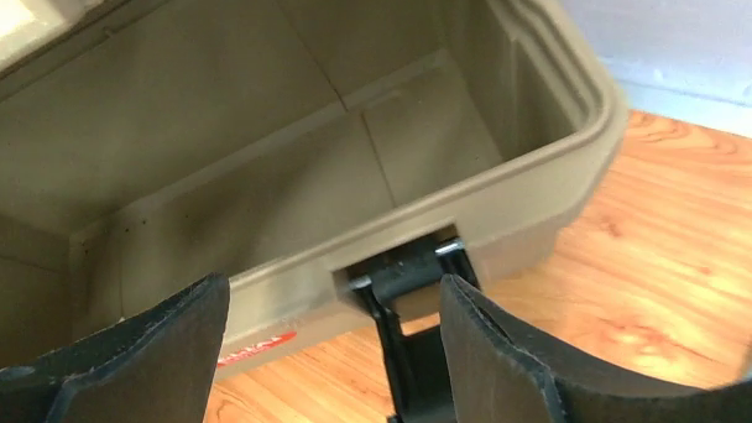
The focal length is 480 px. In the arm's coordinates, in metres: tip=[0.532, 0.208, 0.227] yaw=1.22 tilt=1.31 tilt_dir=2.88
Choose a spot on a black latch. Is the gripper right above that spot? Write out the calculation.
Black latch: at (414, 360)
Spot straight below the gripper: (386, 329)
Offset right in the picture ≈ 0.012 m
Offset up in the picture ≈ -0.014 m
Picture right, in the arm's axes = (cos(yaw), sin(yaw)) = (cos(1.22), sin(1.22)) = (0.344, 0.939)
Picture up, in the arm's axes = (-sin(yaw), cos(yaw)) = (-0.939, 0.344)
Move = offset right * picture right + offset up * picture up = 0.012 * (0.344, 0.939) + (-0.014) * (-0.939, 0.344) = (0.017, 0.006) m
Target = tip + move = (0.532, 0.208) + (0.017, 0.006) = (0.549, 0.214) m
Distance to move = sqrt(0.017^2 + 0.006^2) = 0.018 m
Lined up (within 0.02 m)? 0.018 < 0.02, so yes
